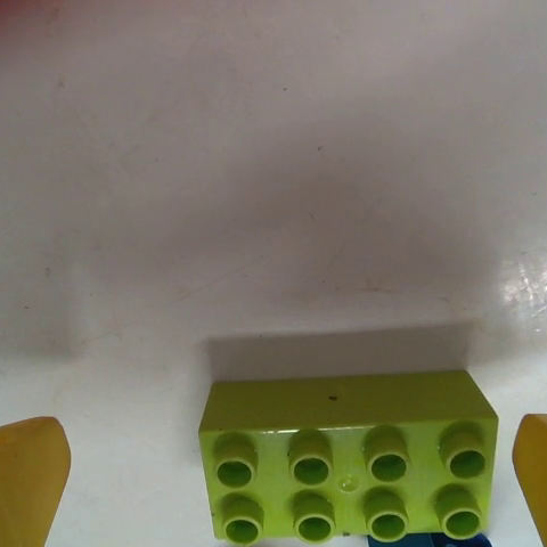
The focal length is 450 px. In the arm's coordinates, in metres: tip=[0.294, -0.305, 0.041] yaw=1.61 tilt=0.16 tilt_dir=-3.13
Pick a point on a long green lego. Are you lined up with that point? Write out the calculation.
Long green lego: pixel (316, 460)
Where the gripper would land: (289, 437)
Gap right in the picture ≈ 0.006 m
Gap up in the picture ≈ -0.006 m
Picture right, in the arm's axes = (cos(yaw), sin(yaw)) = (cos(1.61), sin(1.61)) = (-0.039, 0.999)
Picture up, in the arm's axes = (-sin(yaw), cos(yaw)) = (-0.999, -0.039)
Move = gap right · picture right + gap up · picture up = 0.006 · (-0.039, 0.999) + (-0.006) · (-0.999, -0.039) = (0.006, 0.006) m
New position = tip + move = (0.294, -0.305) + (0.006, 0.006) = (0.300, -0.299) m
Length of the move = √(0.006² + 0.006²) = 0.008 m
Lined up (within 0.02 m)? 0.008 < 0.02, so yes
